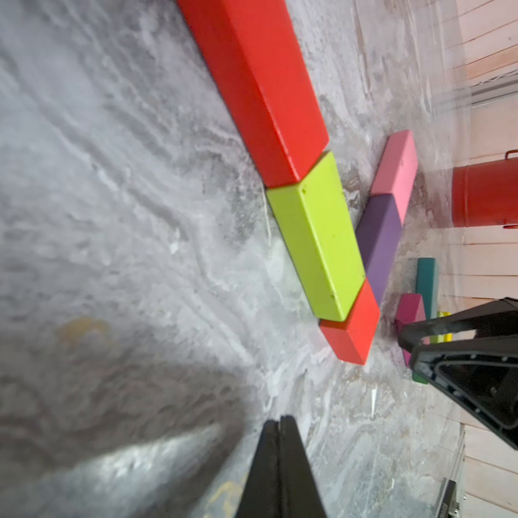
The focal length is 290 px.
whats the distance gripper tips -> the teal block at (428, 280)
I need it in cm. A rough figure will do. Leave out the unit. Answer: 23
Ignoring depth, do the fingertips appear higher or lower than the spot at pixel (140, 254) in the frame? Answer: lower
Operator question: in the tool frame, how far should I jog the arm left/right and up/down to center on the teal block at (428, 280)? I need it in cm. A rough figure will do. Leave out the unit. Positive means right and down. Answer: (14, 5)
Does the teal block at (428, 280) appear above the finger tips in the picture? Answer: yes
